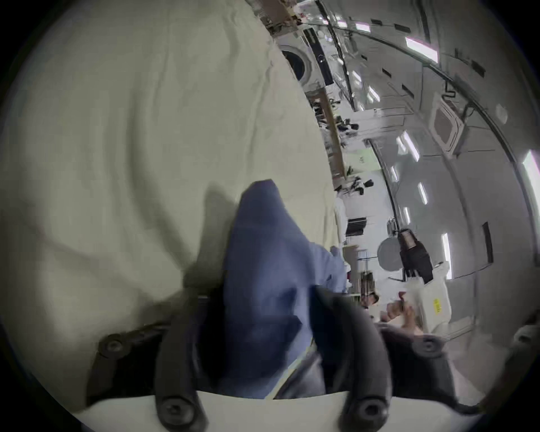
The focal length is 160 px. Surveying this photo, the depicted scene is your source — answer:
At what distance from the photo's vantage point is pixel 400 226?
21.473ft

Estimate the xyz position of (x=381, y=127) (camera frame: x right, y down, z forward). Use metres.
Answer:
(4.808, -3.847, 5.140)

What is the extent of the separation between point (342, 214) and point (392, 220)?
872.3 cm

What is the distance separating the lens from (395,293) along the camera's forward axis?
615.1 centimetres

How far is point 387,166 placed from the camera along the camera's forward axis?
7.296 metres

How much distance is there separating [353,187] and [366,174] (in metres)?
1.389

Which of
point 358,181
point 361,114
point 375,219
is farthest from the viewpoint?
point 375,219

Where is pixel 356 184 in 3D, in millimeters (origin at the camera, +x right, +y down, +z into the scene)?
(2242, -825, 3724)

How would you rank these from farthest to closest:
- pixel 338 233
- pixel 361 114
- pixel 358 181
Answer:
pixel 361 114
pixel 358 181
pixel 338 233

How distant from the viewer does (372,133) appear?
5.528 meters

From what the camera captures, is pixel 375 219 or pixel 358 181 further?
pixel 375 219

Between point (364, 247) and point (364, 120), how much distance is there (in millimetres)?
6246

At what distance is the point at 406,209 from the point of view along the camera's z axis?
6317 millimetres

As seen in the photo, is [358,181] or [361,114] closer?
[358,181]

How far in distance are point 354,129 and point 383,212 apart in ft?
17.623

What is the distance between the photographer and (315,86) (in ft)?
3.602

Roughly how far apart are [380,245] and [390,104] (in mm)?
6307

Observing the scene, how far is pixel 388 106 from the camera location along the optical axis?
4643 mm

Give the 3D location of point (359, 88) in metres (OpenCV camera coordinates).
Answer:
(4.388, -6.296, 5.392)

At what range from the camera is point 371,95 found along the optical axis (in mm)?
5192

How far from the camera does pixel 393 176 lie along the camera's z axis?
702.6 centimetres

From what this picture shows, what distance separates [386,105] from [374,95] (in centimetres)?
86.7
